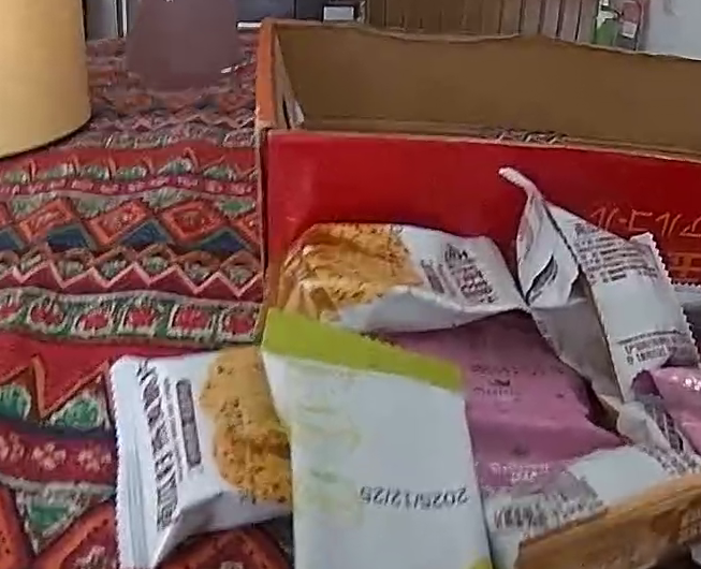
Question: Please tell me whether point (400, 180) or point (159, 200) is farther from the camera.
Answer: point (159, 200)

Question: Say which is more distant from the camera: point (280, 468) or point (499, 559).
Answer: point (280, 468)

Question: Estimate depth: point (386, 83). Answer in millimetres. Digits only.
Answer: 479

Question: Estimate how far from the lens point (409, 48) is. Answer in millimetres. Digits only.
Answer: 469

Question: Estimate the distance between the camera and point (168, 132). Answer in millimetres. Digits only.
Answer: 479

